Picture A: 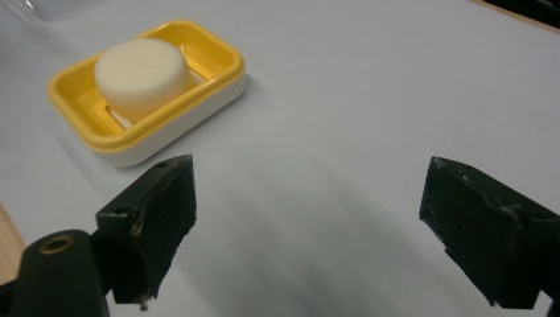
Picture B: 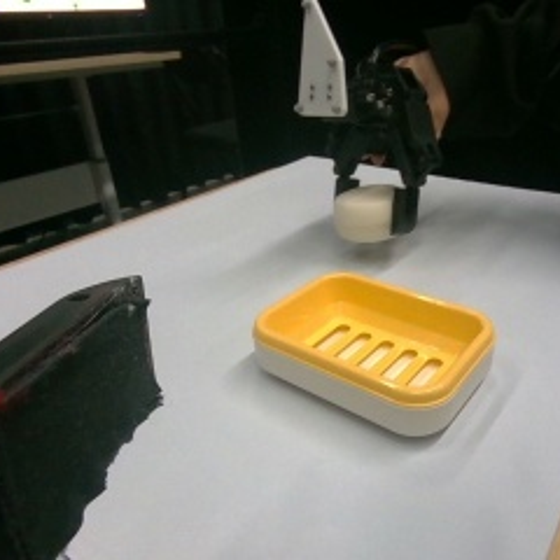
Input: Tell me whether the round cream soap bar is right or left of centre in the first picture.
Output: left
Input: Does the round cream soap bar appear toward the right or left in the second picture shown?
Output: right
